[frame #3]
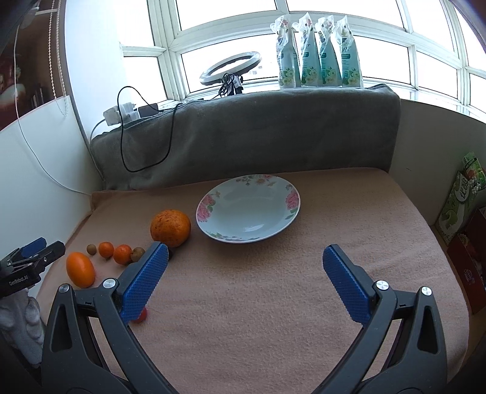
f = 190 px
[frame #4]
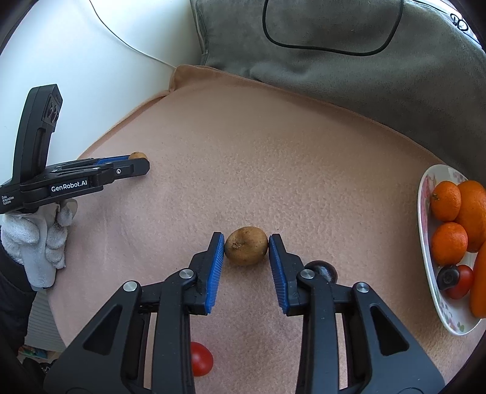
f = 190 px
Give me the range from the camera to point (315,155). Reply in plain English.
The depth of point (315,155) is 0.178 metres.
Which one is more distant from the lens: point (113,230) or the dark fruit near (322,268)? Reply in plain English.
From the camera's viewpoint, the farther of point (113,230) and the dark fruit near (322,268) is point (113,230).
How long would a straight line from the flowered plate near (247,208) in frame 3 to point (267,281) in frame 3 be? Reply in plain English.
From the flowered plate near (247,208) in frame 3 to point (267,281) in frame 3 it is 0.152 metres.
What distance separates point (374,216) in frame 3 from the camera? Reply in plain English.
The distance from the camera to point (374,216) in frame 3 comes out to 0.264 metres.
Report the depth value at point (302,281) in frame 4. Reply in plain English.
The range from the camera to point (302,281) in frame 4 is 0.070 metres.
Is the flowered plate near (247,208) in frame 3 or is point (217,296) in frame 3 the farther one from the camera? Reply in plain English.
From the camera's viewpoint, the farther of the flowered plate near (247,208) in frame 3 and point (217,296) in frame 3 is the flowered plate near (247,208) in frame 3.
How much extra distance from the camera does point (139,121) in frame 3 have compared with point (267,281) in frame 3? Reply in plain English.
With point (267,281) in frame 3 set to zero depth, point (139,121) in frame 3 sits at 0.147 metres.
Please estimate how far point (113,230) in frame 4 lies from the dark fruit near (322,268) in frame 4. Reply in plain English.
The real-world distance between point (113,230) in frame 4 and the dark fruit near (322,268) in frame 4 is approximately 0.187 metres.
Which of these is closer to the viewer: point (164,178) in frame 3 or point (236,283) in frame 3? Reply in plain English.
Of point (164,178) in frame 3 and point (236,283) in frame 3, the lower depth value goes to point (236,283) in frame 3.
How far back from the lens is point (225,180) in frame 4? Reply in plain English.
The range from the camera to point (225,180) in frame 4 is 0.175 metres.
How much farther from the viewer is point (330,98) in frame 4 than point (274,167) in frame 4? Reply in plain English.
Along the optical axis, point (330,98) in frame 4 lies beyond point (274,167) in frame 4 by 0.027 metres.
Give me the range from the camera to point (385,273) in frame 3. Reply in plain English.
The camera depth at point (385,273) in frame 3 is 0.176 metres.
